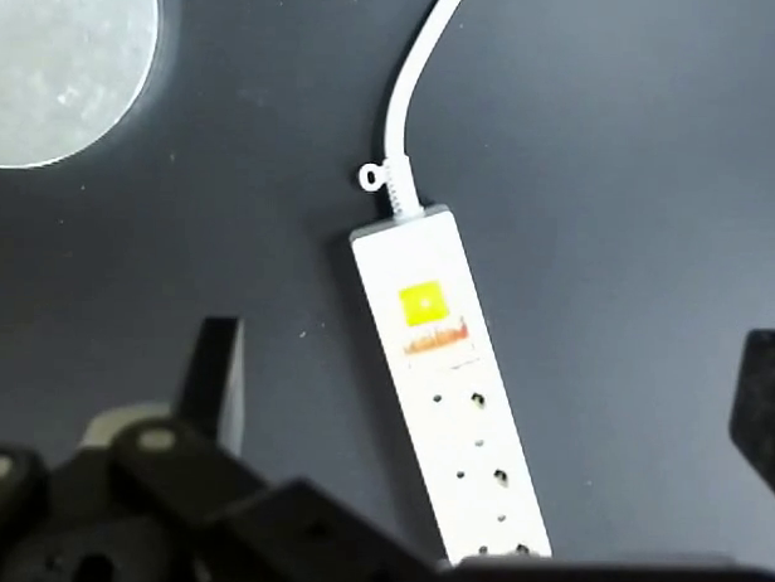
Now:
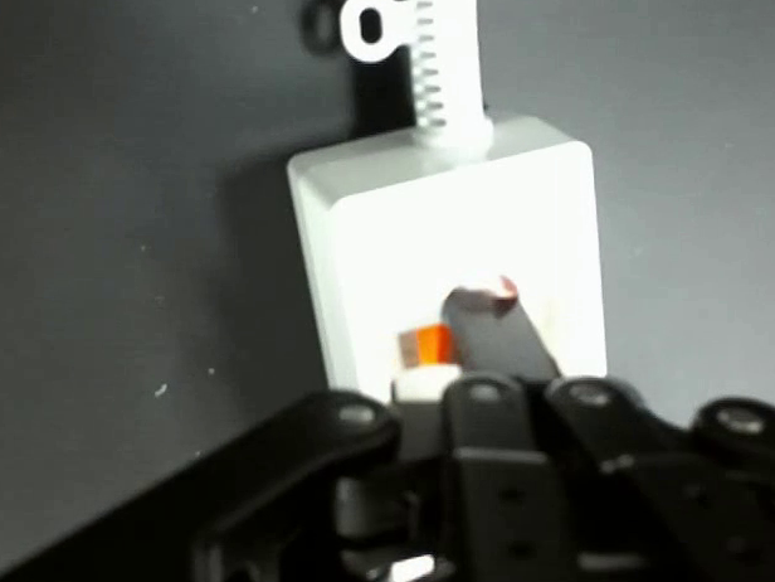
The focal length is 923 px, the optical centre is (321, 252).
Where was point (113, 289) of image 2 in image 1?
[284, 290]
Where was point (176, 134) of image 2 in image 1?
[303, 225]
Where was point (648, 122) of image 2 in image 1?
[513, 202]
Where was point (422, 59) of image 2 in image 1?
[390, 187]
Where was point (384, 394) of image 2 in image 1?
[388, 320]
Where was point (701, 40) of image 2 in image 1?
[531, 164]
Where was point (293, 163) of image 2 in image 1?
[351, 234]
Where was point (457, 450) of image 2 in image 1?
on the gripper
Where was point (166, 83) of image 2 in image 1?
[298, 206]
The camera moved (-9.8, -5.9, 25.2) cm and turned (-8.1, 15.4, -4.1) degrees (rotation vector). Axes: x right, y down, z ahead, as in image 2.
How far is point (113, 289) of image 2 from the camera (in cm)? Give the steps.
Match in image 1: (284, 290)
Lens distortion: small
Corrected for the turn = (284, 290) rotated by (8.1, -15.4, 4.1) degrees = (28, 145)
Parallax in y = 145 − 289 = -144 px
Pixels from centre = 145 − 252 = -107 px
Depth = (focal length × move down − pixels from centre × move ahead) ÷ parallax = (923 × (-5.9) − (-107) × 25.2) ÷ (-144) = (-5445.7 − (-2696.4)) ÷ (-144) = -2749.3 ÷ (-144) = 19.1 cm
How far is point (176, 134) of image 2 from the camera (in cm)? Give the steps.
Match in image 1: (303, 225)
Lens distortion: small
Corrected for the turn = (303, 225) rotated by (8.1, -15.4, 4.1) degrees = (52, 78)
Parallax in x = 52 − 176 = -124 px
Pixels from centre = 52 − 321 = -269 px
Depth = (focal length × move right − pixels from centre × move ahead) ÷ parallax = (923 × (-9.8) − (-269) × 25.2) ÷ (-124) = (-9045.4 − (-6778.8)) ÷ (-124) = -2266.6 ÷ (-124) = 18.3 cm
